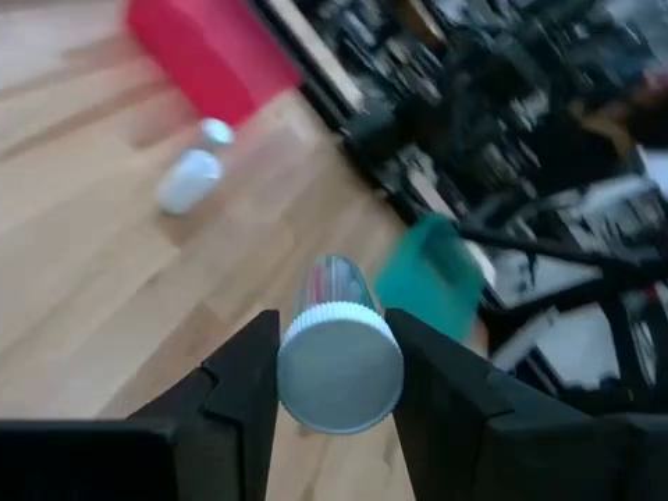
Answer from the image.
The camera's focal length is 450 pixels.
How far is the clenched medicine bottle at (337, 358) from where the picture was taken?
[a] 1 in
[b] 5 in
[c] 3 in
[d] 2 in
[c] 3 in
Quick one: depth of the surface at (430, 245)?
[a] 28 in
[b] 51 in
[a] 28 in
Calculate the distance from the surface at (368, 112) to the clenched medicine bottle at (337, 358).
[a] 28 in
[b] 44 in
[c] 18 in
[a] 28 in
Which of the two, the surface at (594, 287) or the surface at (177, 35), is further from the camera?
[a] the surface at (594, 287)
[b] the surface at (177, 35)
[a] the surface at (594, 287)
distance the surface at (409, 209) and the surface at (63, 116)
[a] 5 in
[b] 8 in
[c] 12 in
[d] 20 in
[d] 20 in
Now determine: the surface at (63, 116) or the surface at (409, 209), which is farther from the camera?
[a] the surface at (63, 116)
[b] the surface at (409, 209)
[b] the surface at (409, 209)
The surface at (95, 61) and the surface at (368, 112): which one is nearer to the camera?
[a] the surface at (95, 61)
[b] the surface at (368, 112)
[a] the surface at (95, 61)
